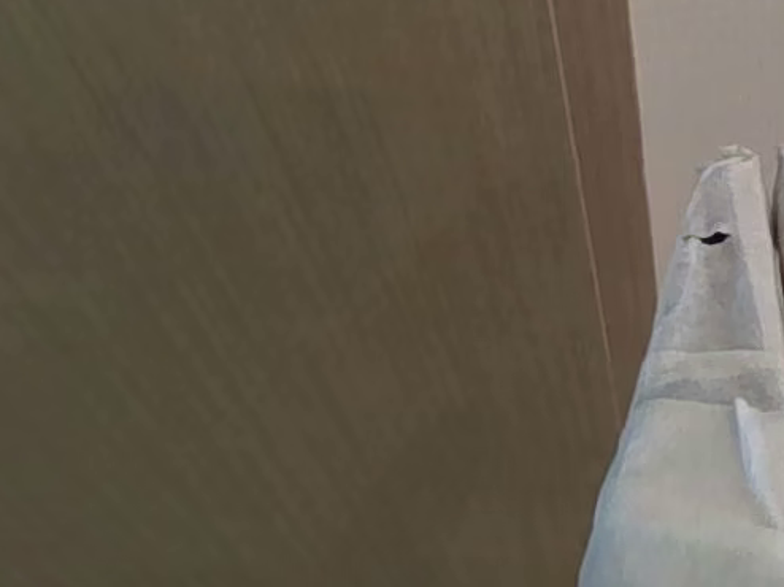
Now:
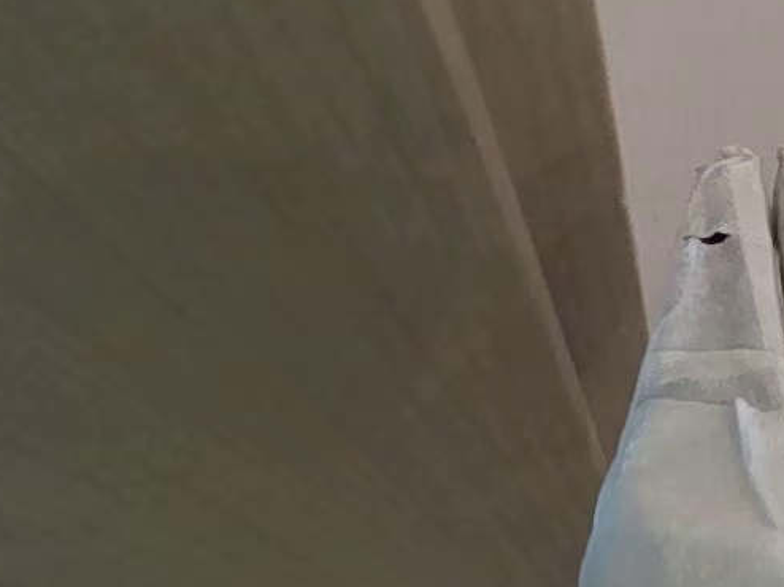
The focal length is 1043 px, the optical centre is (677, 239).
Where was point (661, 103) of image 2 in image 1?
[665, 208]
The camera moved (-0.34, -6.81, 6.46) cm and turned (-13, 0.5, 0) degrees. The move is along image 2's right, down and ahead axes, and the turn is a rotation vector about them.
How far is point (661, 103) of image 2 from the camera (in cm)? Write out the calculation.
In image 1: (665, 208)
Lens distortion: small
With the camera's turn undone = (665, 208) rotated by (13, -0.5, 0) degrees = (655, -35)
Disparity in y = -35 - 103 = -138 px
Pixels from centre = -35 - 239 = -274 px
Depth = (focal length * move down - pixels from centre * move ahead) / disparity = (1043 * (-6.81) - (-274) * 6.46) / (-138) = (-7102.83 - (-1770.04)) / (-138) = -5332.79 / (-138) = 38.6 cm
